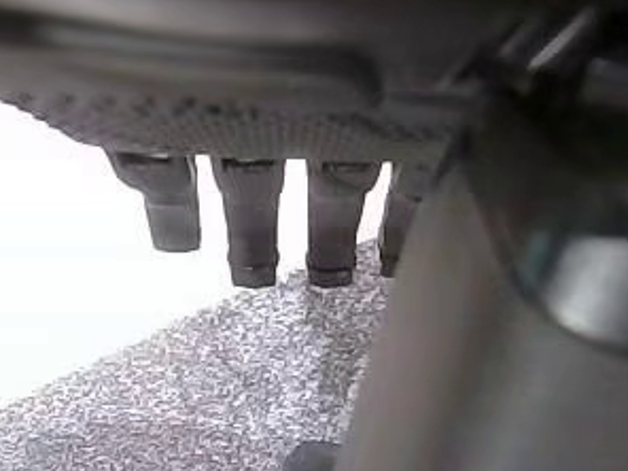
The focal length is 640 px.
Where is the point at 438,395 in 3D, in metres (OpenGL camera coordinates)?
(0.013, -0.016, -0.064)

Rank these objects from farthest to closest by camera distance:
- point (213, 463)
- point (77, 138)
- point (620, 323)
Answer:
point (213, 463) → point (77, 138) → point (620, 323)

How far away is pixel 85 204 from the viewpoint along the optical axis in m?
0.529

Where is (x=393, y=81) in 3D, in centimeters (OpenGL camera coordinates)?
(0.8, 1.5, -6.6)

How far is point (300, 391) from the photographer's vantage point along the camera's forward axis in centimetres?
49.8

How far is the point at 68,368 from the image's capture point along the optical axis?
19.81 inches

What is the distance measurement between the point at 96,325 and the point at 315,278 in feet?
1.241

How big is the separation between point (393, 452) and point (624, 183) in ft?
0.115

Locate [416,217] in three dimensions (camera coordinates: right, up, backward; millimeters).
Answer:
(12, 2, -74)

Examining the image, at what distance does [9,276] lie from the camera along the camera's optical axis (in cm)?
51.8

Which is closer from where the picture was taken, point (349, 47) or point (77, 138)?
point (349, 47)

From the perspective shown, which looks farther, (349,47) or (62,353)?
(62,353)

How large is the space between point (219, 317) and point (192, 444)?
0.342ft

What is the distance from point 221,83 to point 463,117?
0.084 feet

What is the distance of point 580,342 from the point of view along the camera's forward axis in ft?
0.181

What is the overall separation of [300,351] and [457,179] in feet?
1.472

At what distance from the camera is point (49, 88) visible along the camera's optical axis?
7.2 centimetres

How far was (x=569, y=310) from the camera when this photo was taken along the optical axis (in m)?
0.055

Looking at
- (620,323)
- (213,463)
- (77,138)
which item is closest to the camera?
(620,323)

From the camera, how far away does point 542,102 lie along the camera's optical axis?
64 mm

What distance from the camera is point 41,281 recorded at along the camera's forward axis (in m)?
0.517

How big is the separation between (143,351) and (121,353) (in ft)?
0.058
